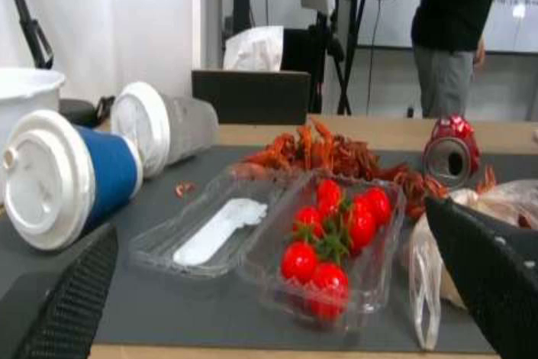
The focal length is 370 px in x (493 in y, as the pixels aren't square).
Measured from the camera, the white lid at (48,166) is thirty centimetres away.
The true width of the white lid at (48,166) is eight centimetres.
